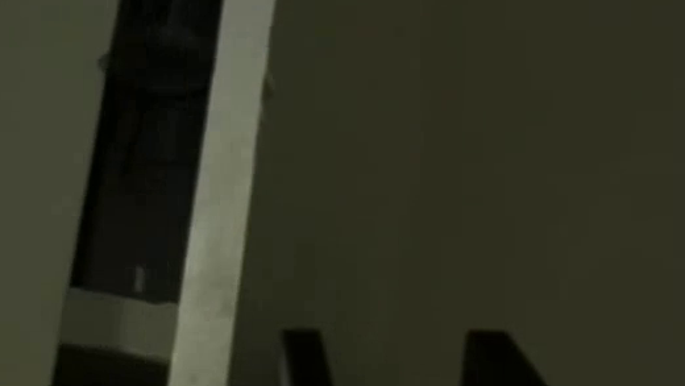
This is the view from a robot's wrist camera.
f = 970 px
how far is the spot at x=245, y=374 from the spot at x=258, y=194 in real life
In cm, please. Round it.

That's roughly 4 cm.

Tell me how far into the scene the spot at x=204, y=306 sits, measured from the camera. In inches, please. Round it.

About 7 in from the camera.

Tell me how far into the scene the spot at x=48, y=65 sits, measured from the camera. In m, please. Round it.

That's 0.36 m.

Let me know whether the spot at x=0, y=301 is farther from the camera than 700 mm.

Nope.

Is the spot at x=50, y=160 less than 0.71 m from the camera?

Yep.

